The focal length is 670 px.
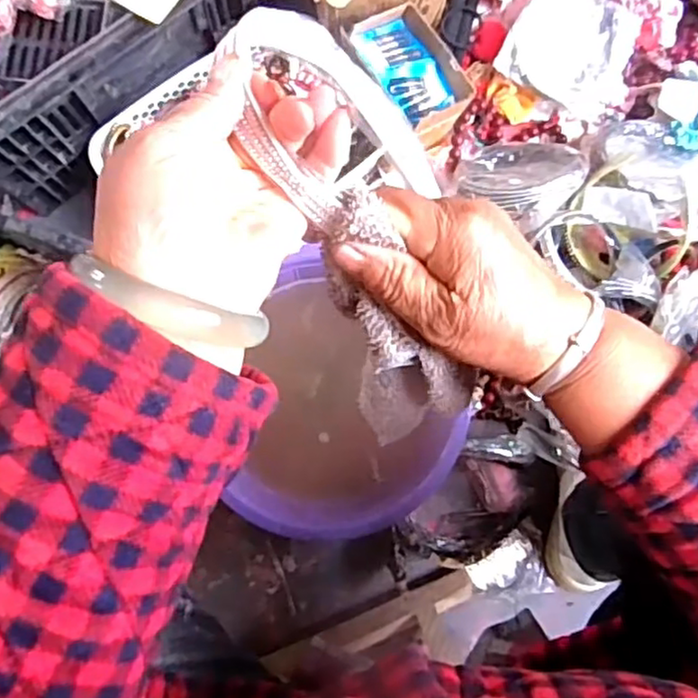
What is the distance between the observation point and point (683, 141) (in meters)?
0.78

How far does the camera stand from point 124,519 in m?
0.24

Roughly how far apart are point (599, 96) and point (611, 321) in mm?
628

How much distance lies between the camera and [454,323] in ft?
0.91

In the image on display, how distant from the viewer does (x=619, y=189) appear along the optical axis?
703mm

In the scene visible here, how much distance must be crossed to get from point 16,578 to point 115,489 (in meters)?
0.04

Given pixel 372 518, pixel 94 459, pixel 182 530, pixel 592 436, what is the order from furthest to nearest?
pixel 372 518 → pixel 592 436 → pixel 182 530 → pixel 94 459

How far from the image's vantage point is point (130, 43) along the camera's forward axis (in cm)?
65.1

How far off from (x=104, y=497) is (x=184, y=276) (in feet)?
0.26

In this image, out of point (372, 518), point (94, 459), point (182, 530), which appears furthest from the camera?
point (372, 518)

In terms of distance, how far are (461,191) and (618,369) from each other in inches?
18.98

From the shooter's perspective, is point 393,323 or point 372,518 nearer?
point 393,323

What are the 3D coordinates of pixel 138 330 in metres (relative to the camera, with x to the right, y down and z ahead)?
(-0.069, -0.007, 0.228)

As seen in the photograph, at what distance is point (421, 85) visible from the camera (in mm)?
722

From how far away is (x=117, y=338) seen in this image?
22.7 cm

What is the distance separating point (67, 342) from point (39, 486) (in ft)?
0.16

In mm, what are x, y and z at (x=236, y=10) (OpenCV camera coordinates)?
(-121, -370, 715)

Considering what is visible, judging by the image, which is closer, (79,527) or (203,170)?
(79,527)

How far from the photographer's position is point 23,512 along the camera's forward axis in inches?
9.06

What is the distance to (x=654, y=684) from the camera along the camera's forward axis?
0.909ft

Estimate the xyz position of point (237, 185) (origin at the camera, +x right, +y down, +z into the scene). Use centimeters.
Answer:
(-4.6, -7.0, 28.0)

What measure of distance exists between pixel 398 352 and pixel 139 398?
0.388ft

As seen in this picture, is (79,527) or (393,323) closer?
(79,527)
